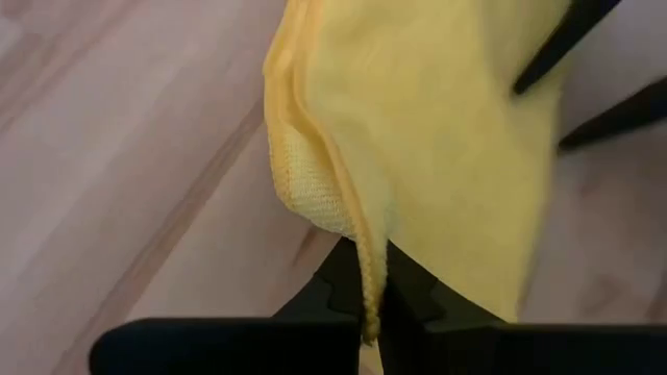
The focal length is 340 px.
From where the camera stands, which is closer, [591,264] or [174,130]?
[174,130]

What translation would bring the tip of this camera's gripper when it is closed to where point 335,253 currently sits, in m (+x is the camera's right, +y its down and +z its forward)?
(-0.010, -0.002, -0.022)

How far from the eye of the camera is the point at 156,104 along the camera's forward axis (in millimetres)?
150

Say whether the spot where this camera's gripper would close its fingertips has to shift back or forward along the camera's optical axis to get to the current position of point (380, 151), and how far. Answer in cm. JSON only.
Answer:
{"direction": "forward", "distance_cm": 4.4}

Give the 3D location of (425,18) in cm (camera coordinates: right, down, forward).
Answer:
(4.6, -8.5, 16.7)

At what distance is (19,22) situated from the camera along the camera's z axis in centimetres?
14.4

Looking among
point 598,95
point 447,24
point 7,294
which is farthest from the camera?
point 598,95

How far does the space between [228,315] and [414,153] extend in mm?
112

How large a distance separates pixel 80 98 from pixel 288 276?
119mm

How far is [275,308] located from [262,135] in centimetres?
7.9

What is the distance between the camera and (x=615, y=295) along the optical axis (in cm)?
17.9

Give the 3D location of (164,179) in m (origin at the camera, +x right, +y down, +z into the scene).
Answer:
(-0.074, -0.004, 0.147)

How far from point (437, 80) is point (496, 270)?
3.86 inches

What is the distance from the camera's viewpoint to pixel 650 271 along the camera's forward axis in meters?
0.184

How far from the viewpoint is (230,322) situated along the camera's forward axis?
0.114 feet

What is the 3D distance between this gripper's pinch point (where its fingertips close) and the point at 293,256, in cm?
5.4

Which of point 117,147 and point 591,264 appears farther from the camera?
point 591,264

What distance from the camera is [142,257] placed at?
14.2cm

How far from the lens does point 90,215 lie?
140 mm

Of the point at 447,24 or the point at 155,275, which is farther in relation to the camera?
the point at 447,24

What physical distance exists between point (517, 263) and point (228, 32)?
7.14 inches

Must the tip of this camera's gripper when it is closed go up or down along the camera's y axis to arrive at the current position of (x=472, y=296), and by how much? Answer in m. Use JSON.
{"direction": "down", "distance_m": 0.033}

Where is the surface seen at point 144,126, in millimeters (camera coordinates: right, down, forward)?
(-84, -27, 148)

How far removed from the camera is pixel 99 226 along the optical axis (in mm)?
140

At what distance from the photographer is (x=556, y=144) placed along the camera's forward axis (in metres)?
0.183

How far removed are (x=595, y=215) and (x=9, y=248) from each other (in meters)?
0.278

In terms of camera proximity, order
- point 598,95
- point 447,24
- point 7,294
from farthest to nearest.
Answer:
1. point 598,95
2. point 447,24
3. point 7,294
